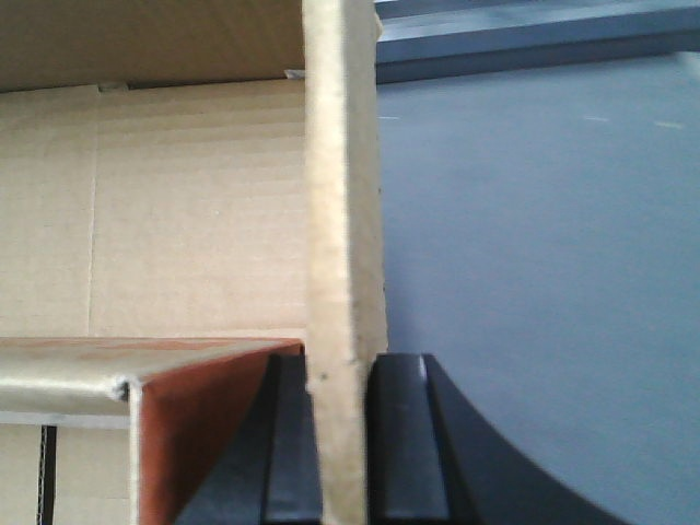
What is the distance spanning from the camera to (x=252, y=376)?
15.8 centimetres

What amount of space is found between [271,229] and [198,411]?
161 mm

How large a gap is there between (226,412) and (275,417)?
0.208ft

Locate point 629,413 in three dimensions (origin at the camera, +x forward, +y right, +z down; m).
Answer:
(0.473, 0.238, 0.146)

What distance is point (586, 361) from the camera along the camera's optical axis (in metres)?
0.511

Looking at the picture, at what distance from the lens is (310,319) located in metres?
0.079

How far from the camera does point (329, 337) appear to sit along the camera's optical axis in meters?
0.079

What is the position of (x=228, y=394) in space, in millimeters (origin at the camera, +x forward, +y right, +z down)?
(143, -33, 39)

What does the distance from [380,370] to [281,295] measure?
7.41 inches

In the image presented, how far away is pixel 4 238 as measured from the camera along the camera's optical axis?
0.994 feet

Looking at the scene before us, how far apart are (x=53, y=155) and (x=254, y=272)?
0.138 m

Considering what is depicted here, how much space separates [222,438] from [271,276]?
14.2cm

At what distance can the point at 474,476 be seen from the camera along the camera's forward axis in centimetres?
6.9

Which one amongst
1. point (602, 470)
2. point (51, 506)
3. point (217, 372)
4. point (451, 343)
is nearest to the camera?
point (217, 372)

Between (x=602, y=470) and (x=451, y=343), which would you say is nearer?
(x=602, y=470)

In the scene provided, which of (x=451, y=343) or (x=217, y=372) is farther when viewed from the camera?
(x=451, y=343)

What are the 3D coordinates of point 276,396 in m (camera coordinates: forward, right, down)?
(0.091, -0.013, 0.025)

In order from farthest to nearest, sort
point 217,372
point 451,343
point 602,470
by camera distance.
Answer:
point 451,343, point 602,470, point 217,372

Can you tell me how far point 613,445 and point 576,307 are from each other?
0.140 meters

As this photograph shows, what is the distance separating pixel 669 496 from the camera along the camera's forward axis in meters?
0.432

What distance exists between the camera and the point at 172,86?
30.3 centimetres

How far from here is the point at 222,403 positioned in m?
0.140

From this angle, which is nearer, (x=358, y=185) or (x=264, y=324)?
(x=358, y=185)
